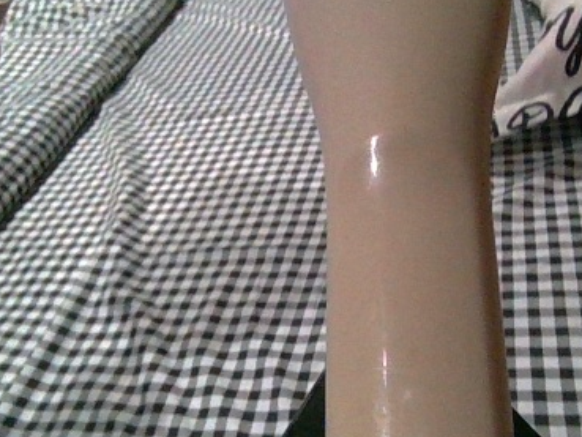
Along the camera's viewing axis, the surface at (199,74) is 1029 mm out.
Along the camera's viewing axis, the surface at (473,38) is 91 mm out.
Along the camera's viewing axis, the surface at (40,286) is 705 mm out.
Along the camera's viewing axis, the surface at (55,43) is 1127 mm out.
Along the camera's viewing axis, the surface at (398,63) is 90 mm out.
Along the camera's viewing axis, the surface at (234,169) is 796 mm out.
